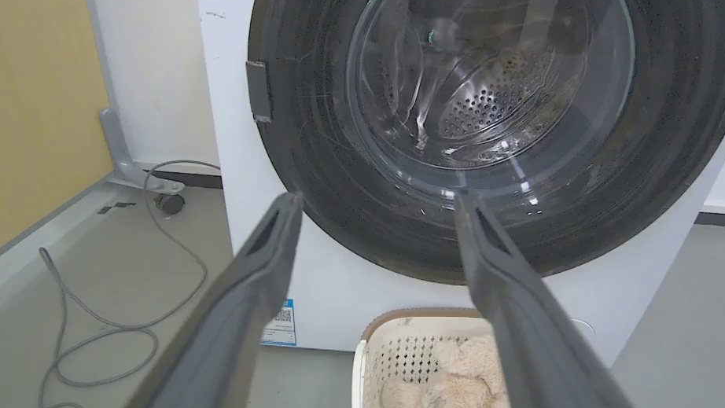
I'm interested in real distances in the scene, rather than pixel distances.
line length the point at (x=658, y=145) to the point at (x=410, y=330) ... 16.0 in
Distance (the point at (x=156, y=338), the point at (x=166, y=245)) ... 11.2 in
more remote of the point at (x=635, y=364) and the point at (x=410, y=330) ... The point at (x=635, y=364)
